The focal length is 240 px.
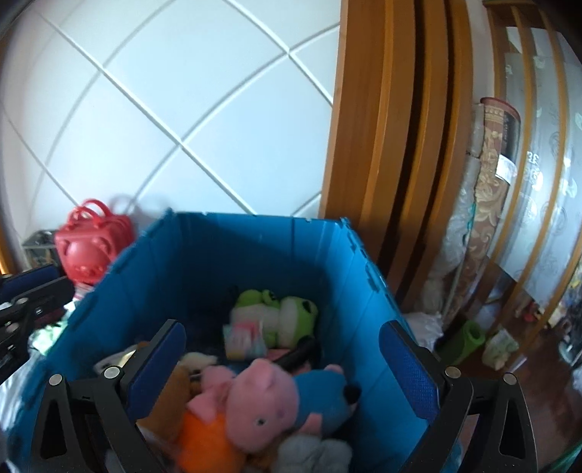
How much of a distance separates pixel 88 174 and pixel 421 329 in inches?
50.70

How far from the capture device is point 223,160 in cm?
65.4

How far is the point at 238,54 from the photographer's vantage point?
516 millimetres

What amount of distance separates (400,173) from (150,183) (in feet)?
2.497

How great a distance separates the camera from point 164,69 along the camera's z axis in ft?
1.588

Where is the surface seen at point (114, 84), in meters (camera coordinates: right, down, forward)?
(-0.524, -0.480, 0.454)

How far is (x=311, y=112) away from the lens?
2.092 ft

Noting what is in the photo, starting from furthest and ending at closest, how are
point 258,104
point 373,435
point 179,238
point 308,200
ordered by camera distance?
1. point 308,200
2. point 258,104
3. point 179,238
4. point 373,435

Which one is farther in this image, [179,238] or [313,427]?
[179,238]

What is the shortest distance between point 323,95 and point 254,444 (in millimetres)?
797

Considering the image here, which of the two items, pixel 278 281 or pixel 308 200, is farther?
pixel 308 200

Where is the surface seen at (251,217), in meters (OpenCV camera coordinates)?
(-0.084, -0.041, 0.504)

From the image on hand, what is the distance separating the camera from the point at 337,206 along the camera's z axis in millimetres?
670

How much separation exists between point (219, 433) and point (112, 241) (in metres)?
0.584

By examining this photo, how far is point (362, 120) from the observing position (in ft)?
1.868

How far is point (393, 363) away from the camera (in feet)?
0.298

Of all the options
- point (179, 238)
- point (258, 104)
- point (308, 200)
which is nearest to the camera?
point (179, 238)

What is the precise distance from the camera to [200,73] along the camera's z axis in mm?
519

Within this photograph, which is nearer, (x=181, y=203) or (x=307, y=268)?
(x=307, y=268)

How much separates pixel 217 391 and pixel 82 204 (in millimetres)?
783

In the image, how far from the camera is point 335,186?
25.30 inches

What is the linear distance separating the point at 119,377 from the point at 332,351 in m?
0.413

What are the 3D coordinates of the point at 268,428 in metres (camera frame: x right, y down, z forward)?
(-0.023, 0.211, 0.197)
